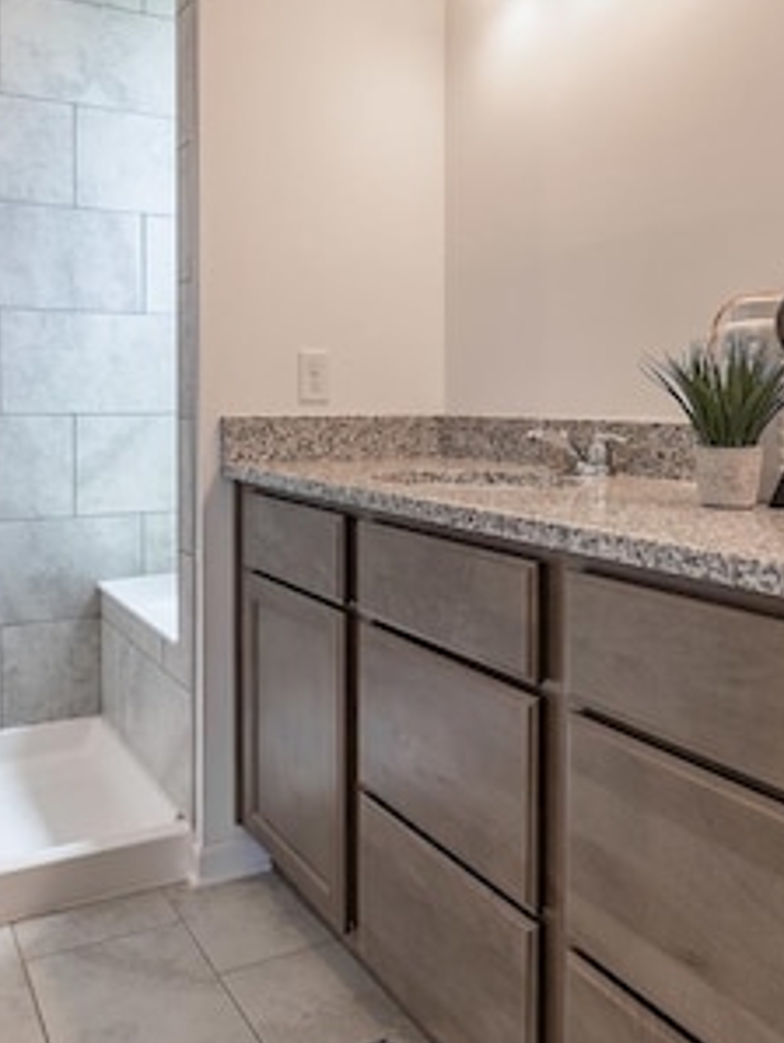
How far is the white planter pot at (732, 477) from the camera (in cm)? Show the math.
Edges: (695, 477), (762, 477)
True size ≈ 9.2 cm
Size in the image = 762 - 695 = 67 px
Focal length ≈ 950 px
Depth = focal length · true size / size in the image = 950 · 9.2 / 67 = 130.4 cm
